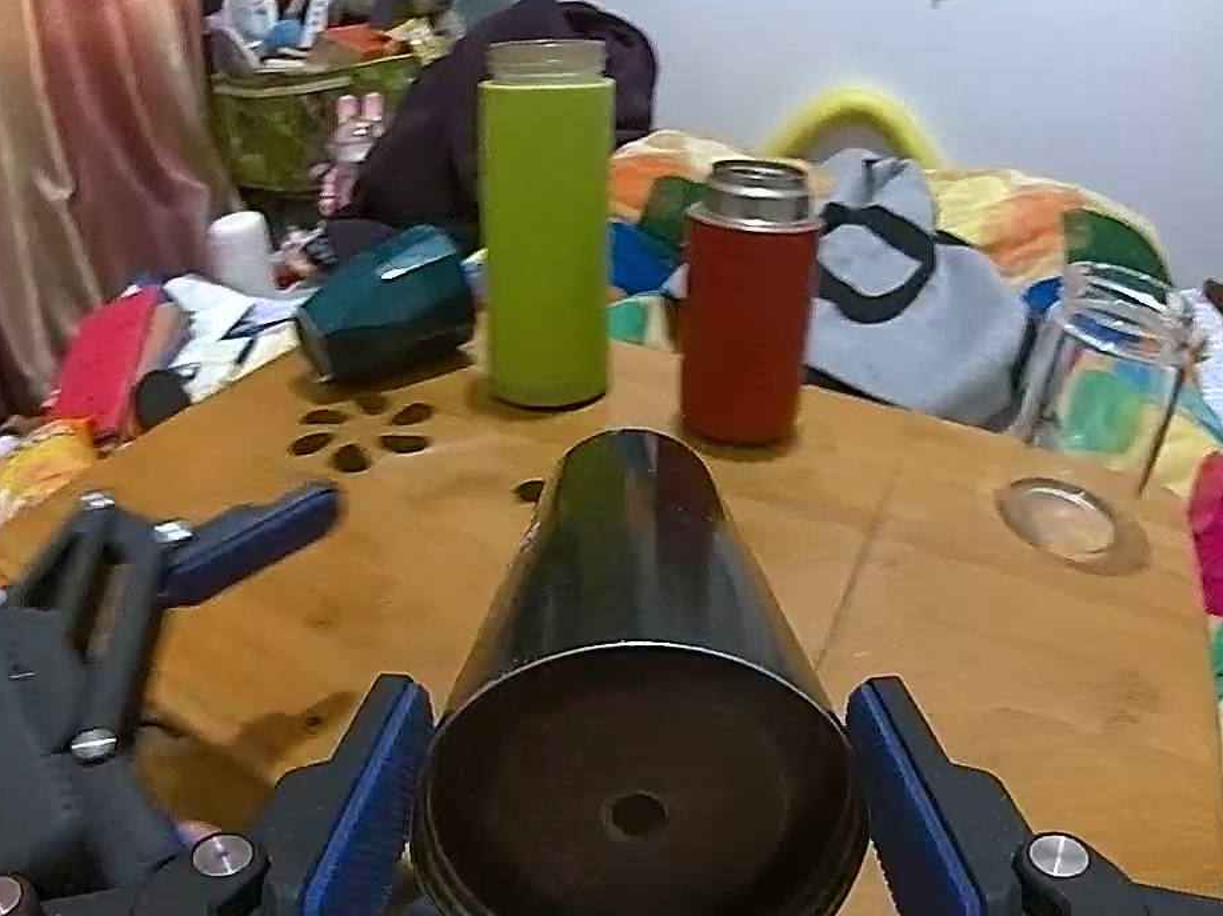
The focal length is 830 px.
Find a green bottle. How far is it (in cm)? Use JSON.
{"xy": [546, 232], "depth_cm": 36.8}
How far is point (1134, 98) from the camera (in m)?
1.349
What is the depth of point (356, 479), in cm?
35.8
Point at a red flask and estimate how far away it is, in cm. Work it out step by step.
Position in the image: (750, 312)
Endpoints: (731, 447), (758, 159)
Span in the image = sqrt((758 - 731)^2 + (447 - 159)^2) = 289 px
True span ≈ 13.5 cm
Depth = focal length * true span / span in the image = 830 * 13.5 / 289 = 38.8 cm
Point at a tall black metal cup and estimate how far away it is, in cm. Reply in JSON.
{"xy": [636, 672], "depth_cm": 10.6}
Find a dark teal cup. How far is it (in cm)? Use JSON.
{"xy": [390, 319], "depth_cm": 41.4}
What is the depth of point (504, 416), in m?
0.409
